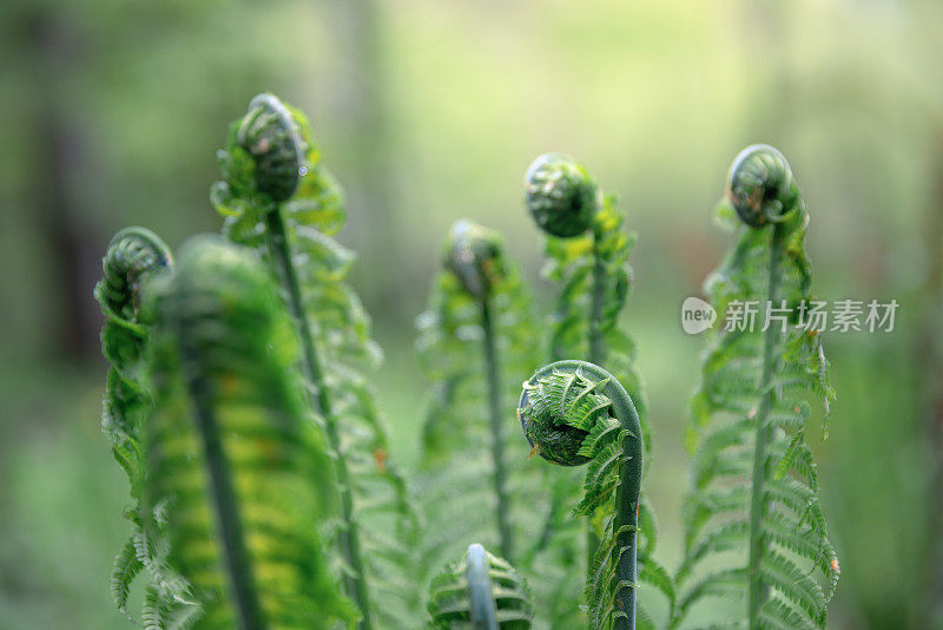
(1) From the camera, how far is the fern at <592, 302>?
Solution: 30.4 inches, roughly.
